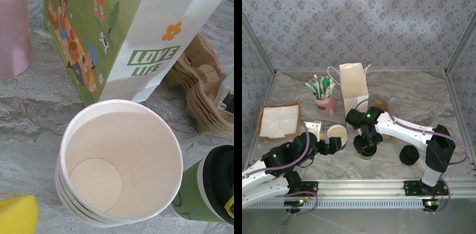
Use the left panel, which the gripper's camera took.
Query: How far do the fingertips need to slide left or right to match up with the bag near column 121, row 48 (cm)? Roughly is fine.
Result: 2 cm to the left
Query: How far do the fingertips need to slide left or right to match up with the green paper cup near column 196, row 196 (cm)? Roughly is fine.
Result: 7 cm to the right
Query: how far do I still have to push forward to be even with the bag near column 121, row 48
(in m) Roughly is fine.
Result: 0.16 m
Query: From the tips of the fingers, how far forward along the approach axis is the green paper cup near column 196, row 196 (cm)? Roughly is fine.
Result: 12 cm
